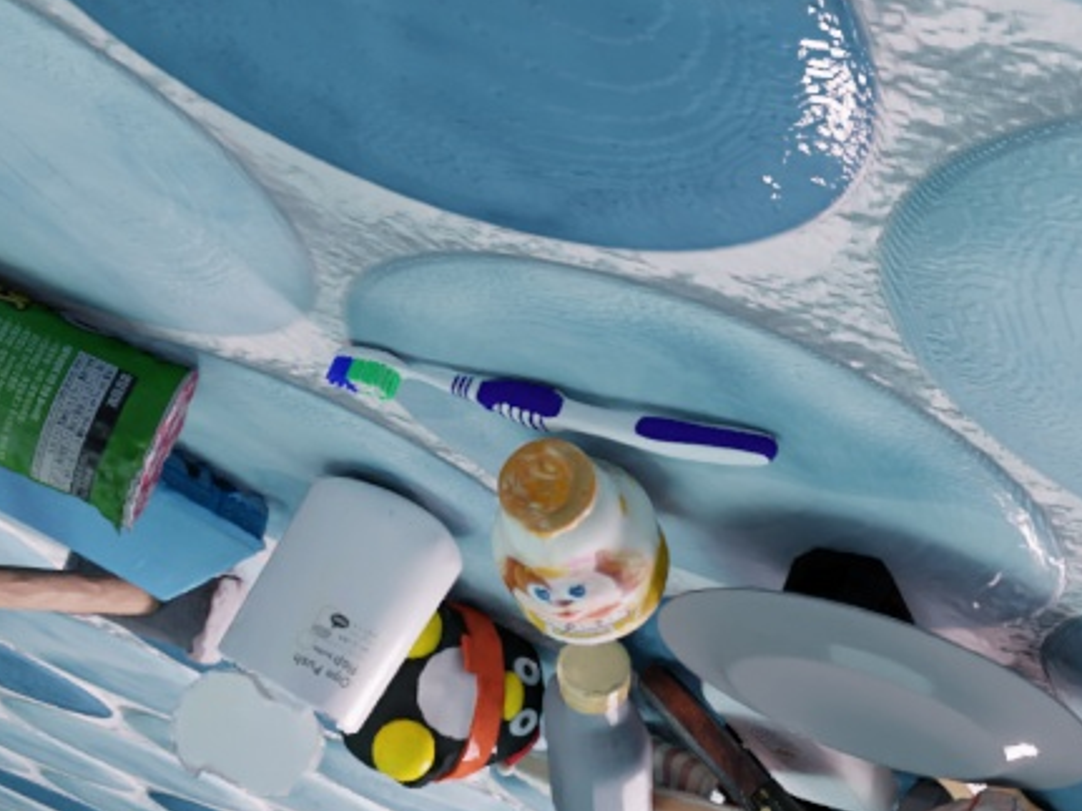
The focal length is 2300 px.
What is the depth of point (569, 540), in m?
0.83
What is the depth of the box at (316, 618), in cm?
104.6
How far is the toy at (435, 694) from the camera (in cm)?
116.5
